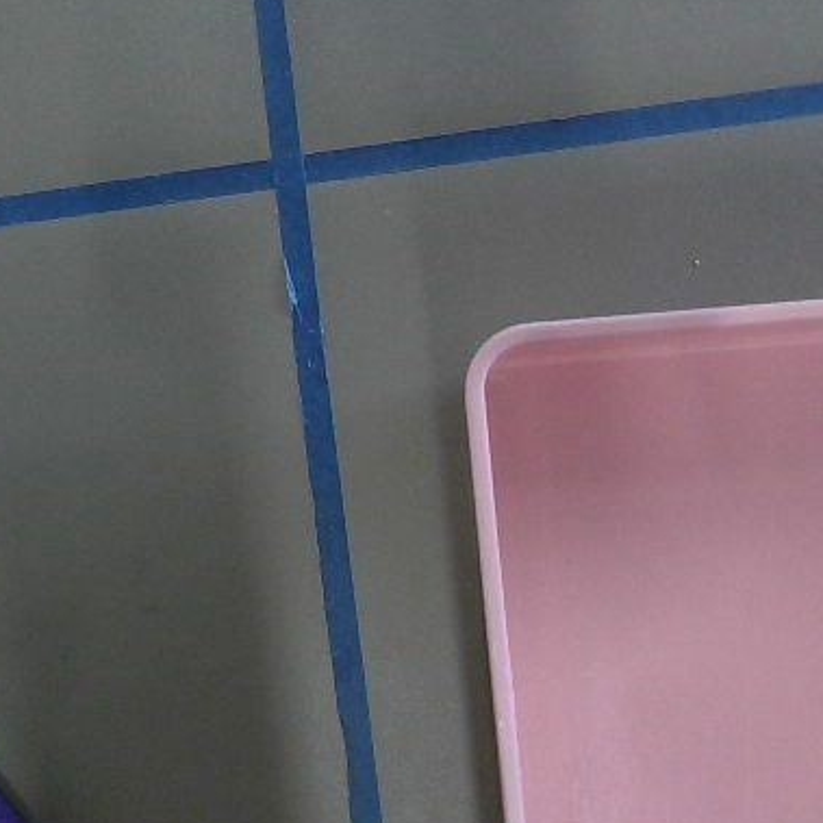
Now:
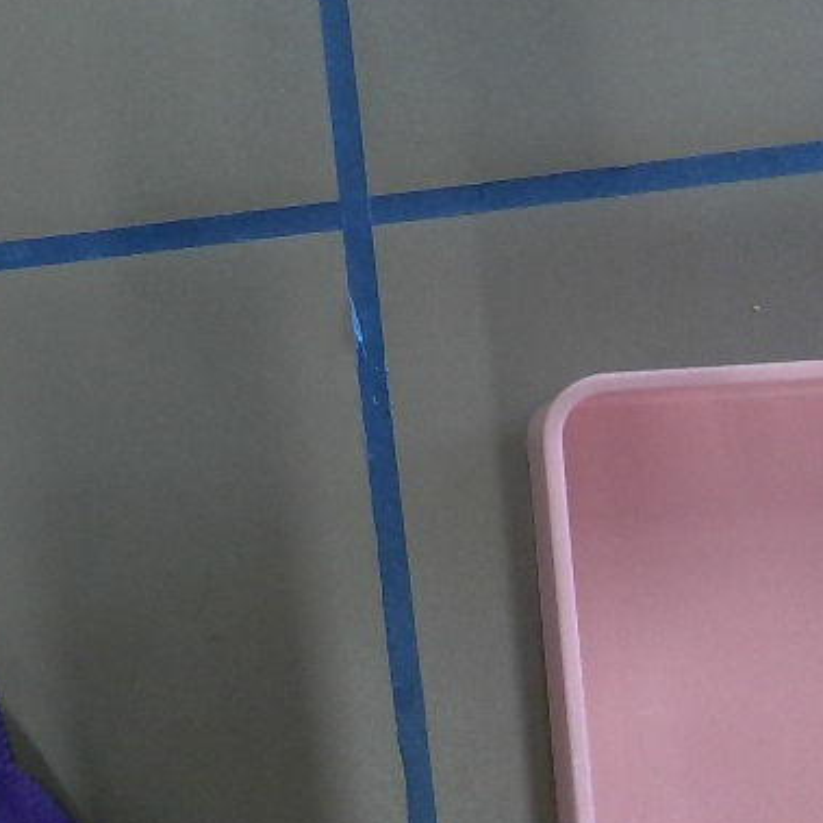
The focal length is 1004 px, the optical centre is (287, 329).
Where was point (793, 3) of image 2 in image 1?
out of view
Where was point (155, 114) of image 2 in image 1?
[80, 71]
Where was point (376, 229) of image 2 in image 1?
[310, 188]
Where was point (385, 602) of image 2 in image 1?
[323, 570]
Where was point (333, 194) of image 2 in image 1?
[264, 153]
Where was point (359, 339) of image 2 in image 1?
[293, 301]
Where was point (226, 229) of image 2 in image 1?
[156, 189]
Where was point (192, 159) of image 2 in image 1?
[119, 118]
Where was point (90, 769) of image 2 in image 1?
[24, 748]
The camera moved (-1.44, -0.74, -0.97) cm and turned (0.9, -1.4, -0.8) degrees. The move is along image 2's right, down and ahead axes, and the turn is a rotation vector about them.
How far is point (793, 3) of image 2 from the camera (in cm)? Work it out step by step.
Match in image 1: out of view, so can't triangulate
Estimated depth: about 33.2 cm
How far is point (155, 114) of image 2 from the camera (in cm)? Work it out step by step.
Match in image 1: (80, 71)
Lens distortion: small
Without the rotation = (80, 71) rotated by (-0.9, 1.4, 0.8) degrees = (110, 86)
Parallax in x = 110 - 155 = -45 px
Pixels from centre = 110 - 287 = -177 px
Depth = (focal length * move right - pixels from centre * move ahead) / parallax = (1004 * (-1.44) - (-177) * (-0.97)) / (-45) = (-1445.76 - 171.69) / (-45) = -1617.45 / (-45) = 35.9 cm
